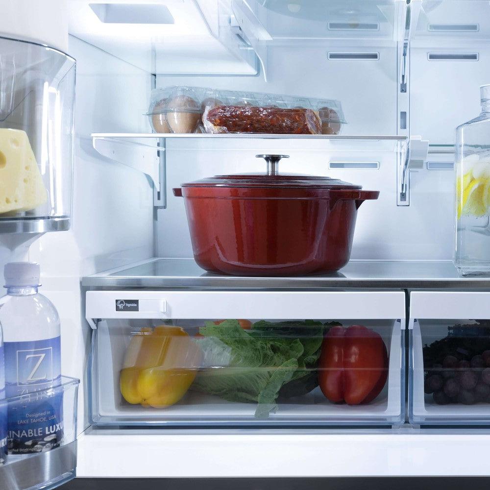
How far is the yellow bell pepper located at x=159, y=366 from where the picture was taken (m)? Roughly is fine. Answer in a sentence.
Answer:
Seen from the camera, the yellow bell pepper located at x=159, y=366 lies at a depth of 1.29m.
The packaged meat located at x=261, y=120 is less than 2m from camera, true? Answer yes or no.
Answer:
yes
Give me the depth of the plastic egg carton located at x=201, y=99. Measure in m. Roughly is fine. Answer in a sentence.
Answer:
From the viewpoint of this photo, the plastic egg carton located at x=201, y=99 is 1.39m away.
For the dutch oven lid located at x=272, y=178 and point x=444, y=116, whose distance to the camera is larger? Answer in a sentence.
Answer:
Of the dutch oven lid located at x=272, y=178 and point x=444, y=116, the more distant from the viewpoint is point x=444, y=116.
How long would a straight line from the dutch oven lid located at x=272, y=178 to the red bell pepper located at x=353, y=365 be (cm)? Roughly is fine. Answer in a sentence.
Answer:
In the real scene, the dutch oven lid located at x=272, y=178 and the red bell pepper located at x=353, y=365 are separated by 28cm, point to point.
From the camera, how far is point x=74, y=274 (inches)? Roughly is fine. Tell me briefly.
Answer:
In this image, the depth of point x=74, y=274 is roughly 50in.
